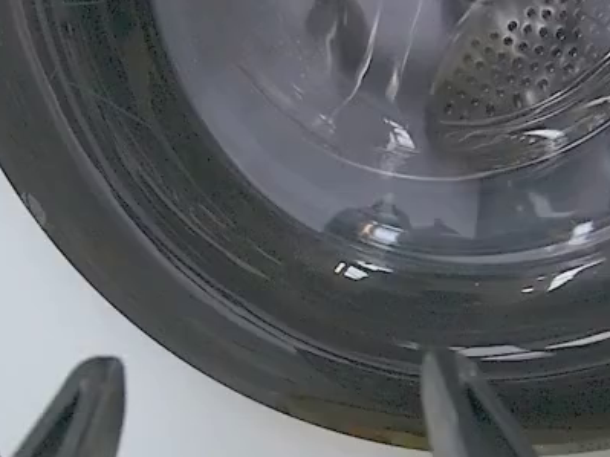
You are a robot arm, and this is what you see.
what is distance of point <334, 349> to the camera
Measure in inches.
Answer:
Approximately 15.9in.
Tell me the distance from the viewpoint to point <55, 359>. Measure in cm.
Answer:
Approximately 47.5cm.
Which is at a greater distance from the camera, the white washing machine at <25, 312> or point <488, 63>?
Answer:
The white washing machine at <25, 312>.
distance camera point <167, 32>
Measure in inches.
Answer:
Approximately 15.4in.
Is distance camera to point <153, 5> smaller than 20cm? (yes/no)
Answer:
No.
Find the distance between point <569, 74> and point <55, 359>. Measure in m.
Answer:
Approximately 0.350m.
